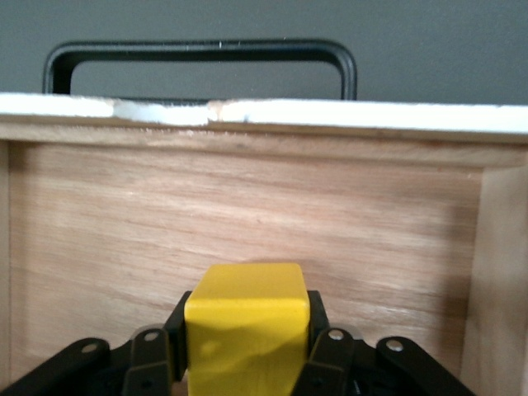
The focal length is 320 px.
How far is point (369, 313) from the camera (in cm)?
18.7
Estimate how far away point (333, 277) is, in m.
0.19
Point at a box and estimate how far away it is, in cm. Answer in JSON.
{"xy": [397, 202], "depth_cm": 17.9}
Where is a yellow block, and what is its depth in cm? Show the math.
Location: (246, 309)
Opposite edges: (186, 329), (308, 329)
Apparent size = 308 − 186 = 122 px
True size ≈ 4.7 cm
Depth = focal length × true size / apparent size = 320 × 4.7 / 122 = 12.3 cm
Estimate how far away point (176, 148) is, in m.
0.19
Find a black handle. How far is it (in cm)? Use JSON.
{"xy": [64, 58], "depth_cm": 16.8}
